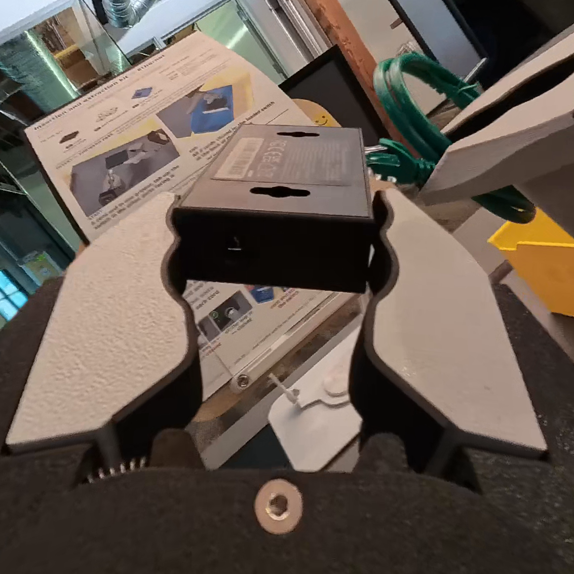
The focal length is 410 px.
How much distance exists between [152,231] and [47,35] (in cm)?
439.1

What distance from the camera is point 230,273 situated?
0.11 meters

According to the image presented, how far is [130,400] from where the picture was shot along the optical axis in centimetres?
6.9

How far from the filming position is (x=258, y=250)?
110mm

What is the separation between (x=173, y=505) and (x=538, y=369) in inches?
2.46

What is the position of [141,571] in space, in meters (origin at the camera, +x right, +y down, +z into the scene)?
(-0.016, 0.029, 0.050)

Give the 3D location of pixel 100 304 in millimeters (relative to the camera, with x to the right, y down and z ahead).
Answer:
(-38, 2, 84)

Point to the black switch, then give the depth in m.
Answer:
(271, 207), 0.108 m

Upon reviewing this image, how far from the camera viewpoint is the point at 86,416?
0.07 metres

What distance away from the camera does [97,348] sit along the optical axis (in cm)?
7.6

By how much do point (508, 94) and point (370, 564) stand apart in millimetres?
165

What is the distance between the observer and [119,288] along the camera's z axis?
87 millimetres

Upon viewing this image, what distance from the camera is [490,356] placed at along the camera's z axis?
3.02 inches

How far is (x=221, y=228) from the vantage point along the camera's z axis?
108 mm
